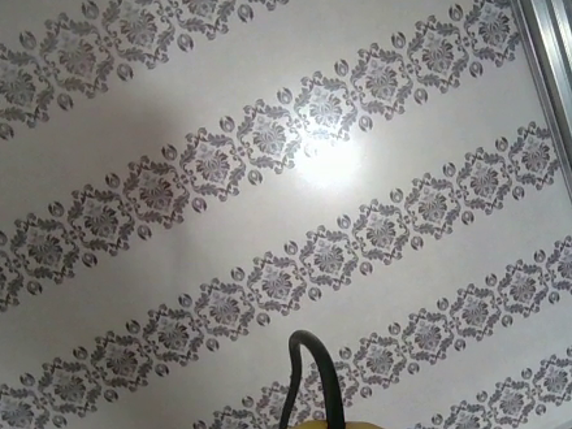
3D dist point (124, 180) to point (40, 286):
13 cm
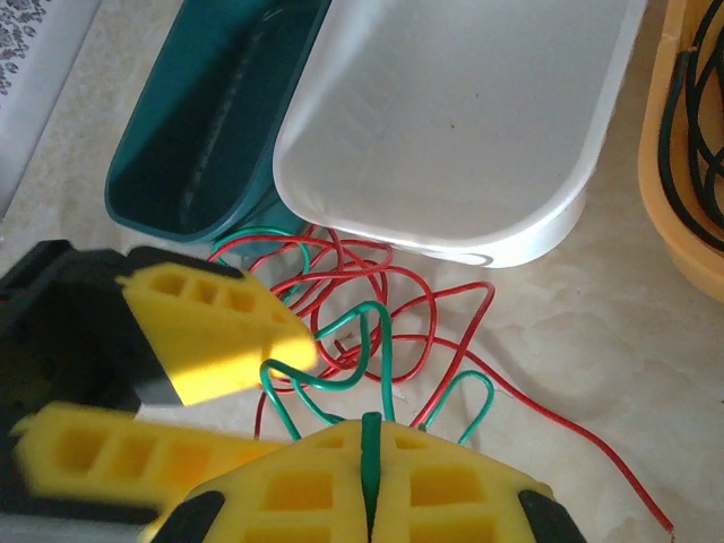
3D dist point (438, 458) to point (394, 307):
18 cm
